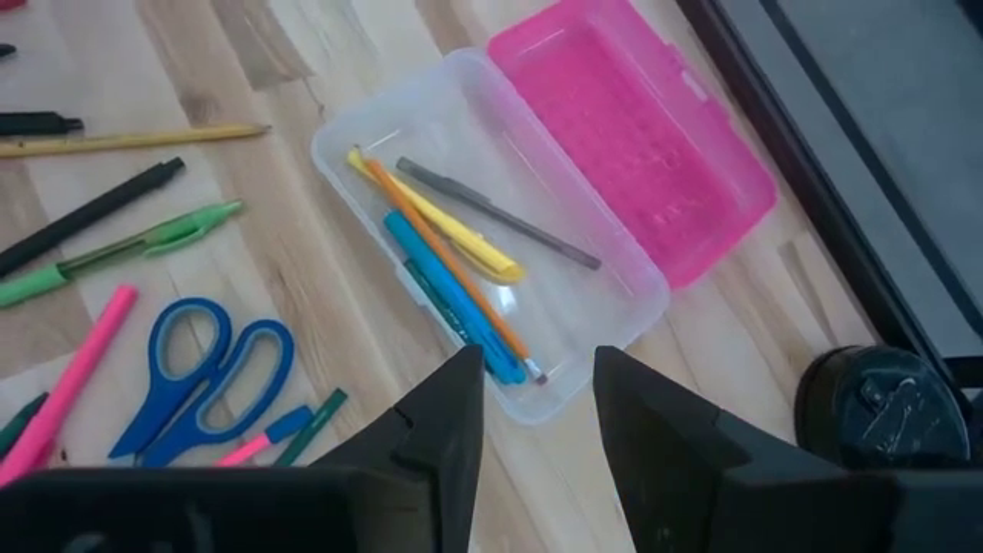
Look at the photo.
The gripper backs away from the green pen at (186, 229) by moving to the right.
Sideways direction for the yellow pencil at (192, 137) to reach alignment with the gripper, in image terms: right.
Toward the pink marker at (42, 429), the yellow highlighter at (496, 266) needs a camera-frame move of 9 in to the left, 3 in down and 3 in back.
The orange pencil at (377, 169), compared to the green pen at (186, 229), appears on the right side in the image.
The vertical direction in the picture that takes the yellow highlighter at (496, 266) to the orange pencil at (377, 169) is up.
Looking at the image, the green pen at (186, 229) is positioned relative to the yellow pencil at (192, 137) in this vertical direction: down.
